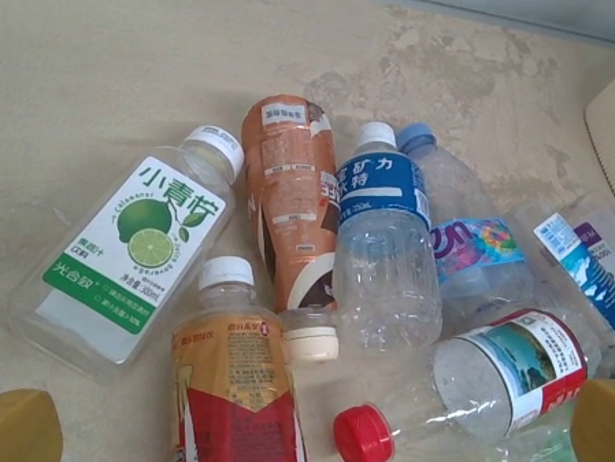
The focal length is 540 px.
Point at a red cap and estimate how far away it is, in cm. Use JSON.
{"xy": [360, 431], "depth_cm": 27.5}
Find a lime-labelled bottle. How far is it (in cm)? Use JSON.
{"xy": [86, 305], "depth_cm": 24.6}
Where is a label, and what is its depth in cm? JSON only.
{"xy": [126, 262], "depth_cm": 26.5}
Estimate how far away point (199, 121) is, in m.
0.385
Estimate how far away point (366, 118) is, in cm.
46.1
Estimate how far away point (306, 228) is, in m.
0.311
